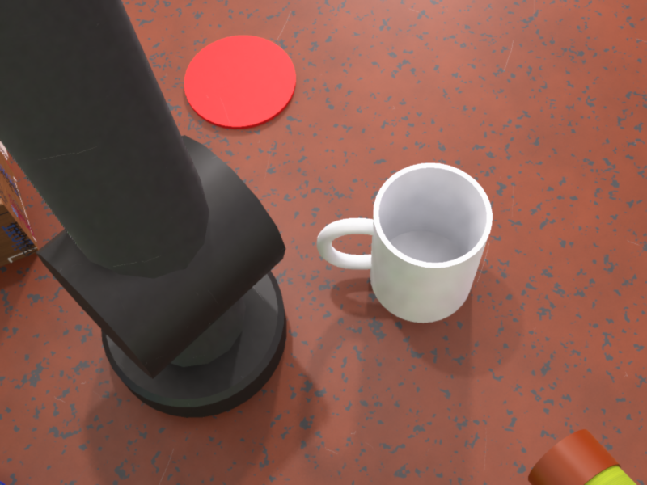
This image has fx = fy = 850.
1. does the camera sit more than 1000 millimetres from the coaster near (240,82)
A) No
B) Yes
A
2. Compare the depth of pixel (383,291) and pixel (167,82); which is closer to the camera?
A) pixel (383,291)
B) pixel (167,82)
A
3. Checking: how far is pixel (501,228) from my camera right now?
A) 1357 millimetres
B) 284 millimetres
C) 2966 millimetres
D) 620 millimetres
D
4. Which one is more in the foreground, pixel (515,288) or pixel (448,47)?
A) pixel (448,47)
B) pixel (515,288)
B
